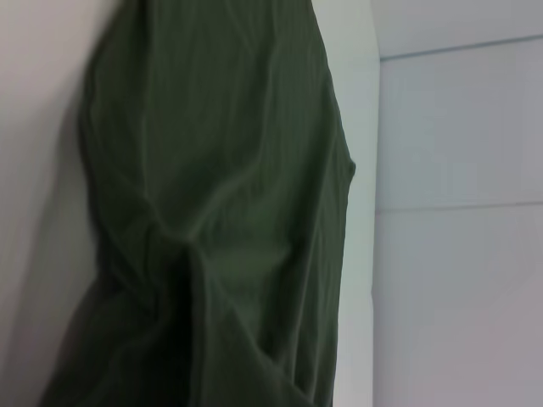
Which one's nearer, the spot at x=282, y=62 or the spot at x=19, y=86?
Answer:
the spot at x=19, y=86
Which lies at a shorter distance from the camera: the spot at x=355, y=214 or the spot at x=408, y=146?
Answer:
the spot at x=355, y=214
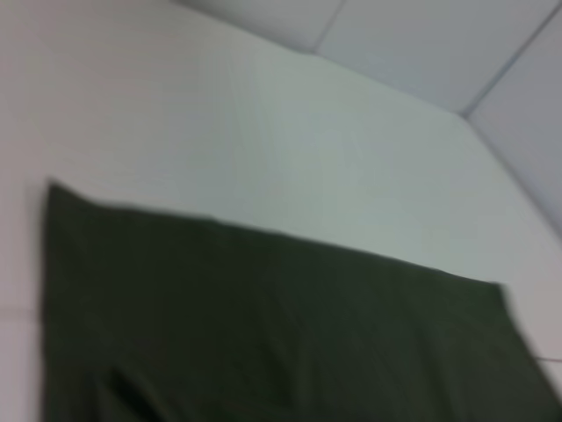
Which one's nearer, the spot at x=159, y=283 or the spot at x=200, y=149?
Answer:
the spot at x=159, y=283
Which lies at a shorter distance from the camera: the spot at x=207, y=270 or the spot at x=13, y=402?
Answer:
the spot at x=13, y=402
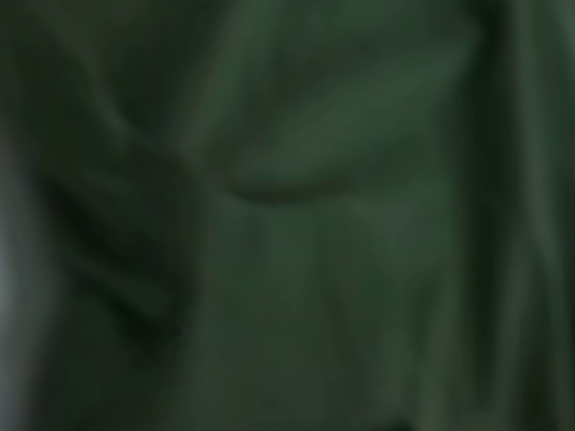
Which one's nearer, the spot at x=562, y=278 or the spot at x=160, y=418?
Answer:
the spot at x=160, y=418
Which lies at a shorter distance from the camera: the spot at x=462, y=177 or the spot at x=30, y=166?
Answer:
the spot at x=30, y=166
